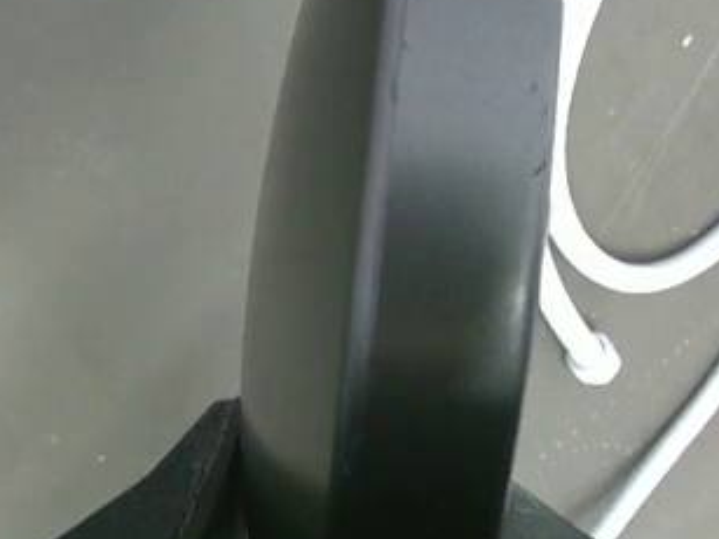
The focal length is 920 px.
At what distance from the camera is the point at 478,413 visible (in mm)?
72

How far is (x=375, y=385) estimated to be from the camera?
0.231ft

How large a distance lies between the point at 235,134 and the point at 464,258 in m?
0.23

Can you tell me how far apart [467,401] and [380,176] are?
19 millimetres

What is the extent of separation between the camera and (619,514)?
557 millimetres

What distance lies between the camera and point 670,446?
0.56m

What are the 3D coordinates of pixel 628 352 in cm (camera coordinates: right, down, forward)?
(14.5, 4.5, 49.7)

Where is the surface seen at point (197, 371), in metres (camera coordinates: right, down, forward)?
(-0.057, 0.036, 0.321)

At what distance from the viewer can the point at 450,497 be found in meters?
0.07

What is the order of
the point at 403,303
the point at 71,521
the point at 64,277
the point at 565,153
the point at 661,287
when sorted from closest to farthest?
the point at 403,303 < the point at 64,277 < the point at 71,521 < the point at 565,153 < the point at 661,287

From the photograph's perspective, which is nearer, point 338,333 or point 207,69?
point 338,333

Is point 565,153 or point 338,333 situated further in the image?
point 565,153

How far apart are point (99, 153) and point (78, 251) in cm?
3.1

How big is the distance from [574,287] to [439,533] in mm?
376

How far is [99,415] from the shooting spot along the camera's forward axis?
30.3 cm

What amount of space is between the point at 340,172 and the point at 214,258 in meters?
0.23

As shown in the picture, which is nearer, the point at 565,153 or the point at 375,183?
the point at 375,183

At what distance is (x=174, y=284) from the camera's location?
11.83 inches

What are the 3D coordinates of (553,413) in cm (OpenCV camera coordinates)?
(10.1, 7.5, 47.7)

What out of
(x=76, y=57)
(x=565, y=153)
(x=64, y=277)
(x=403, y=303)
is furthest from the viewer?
(x=565, y=153)

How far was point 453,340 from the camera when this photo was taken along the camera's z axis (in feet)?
0.23

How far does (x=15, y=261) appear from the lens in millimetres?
263

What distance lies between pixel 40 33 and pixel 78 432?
13.1cm
